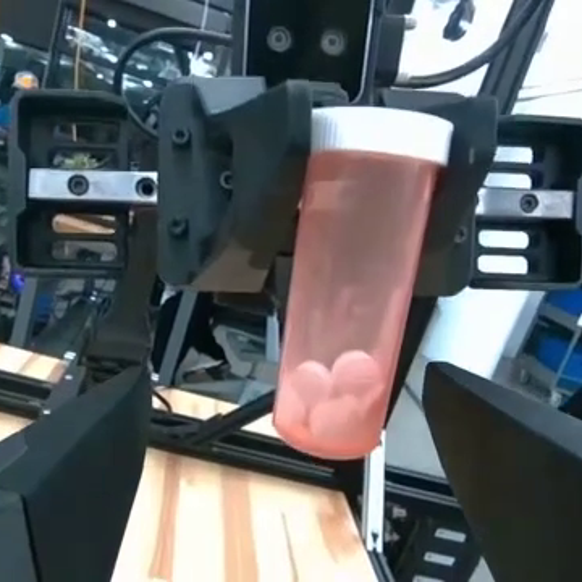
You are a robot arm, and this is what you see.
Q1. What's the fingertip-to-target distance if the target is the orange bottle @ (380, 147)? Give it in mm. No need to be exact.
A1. about 51 millimetres

